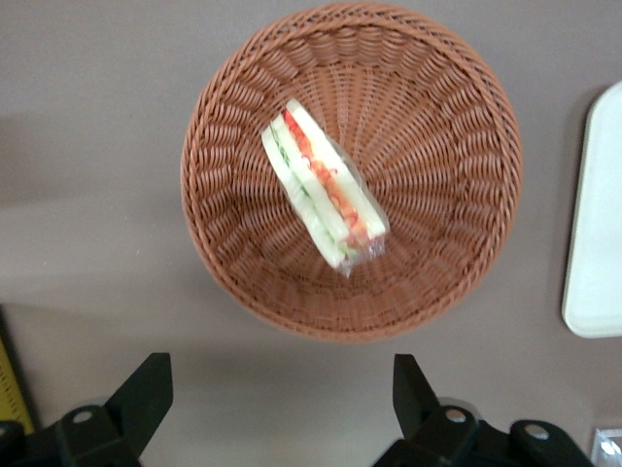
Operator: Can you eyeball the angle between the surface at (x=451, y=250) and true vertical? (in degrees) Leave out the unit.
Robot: 30
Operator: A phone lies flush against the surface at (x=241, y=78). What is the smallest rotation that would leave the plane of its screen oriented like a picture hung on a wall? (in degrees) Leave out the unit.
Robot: 26
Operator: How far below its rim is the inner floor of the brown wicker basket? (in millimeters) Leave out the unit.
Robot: 44
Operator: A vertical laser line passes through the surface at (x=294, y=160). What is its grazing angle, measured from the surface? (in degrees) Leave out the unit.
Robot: 41
